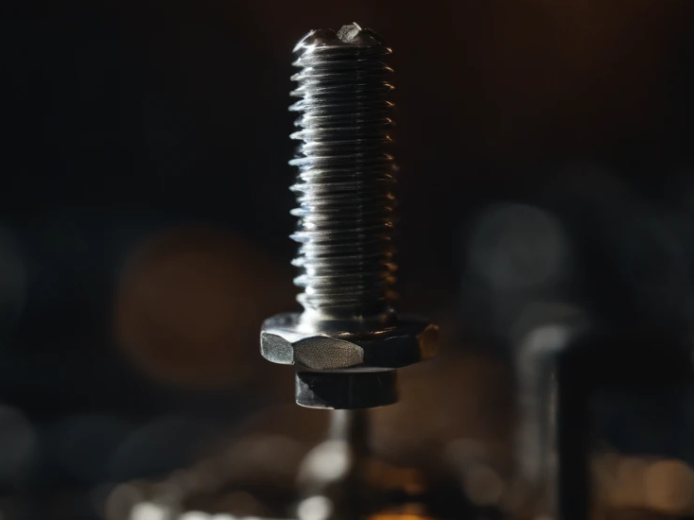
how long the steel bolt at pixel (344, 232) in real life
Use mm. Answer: about 35 mm
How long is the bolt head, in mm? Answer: about 16 mm
